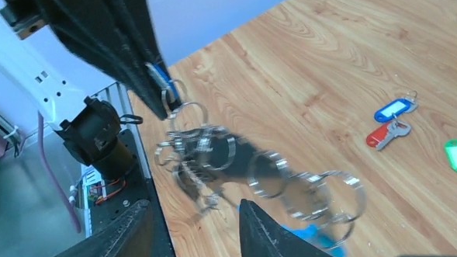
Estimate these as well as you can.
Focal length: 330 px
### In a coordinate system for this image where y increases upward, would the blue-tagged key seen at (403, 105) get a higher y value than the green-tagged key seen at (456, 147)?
yes

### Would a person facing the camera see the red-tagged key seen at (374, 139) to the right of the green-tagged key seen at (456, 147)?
yes

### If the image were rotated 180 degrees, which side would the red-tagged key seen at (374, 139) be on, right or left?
left

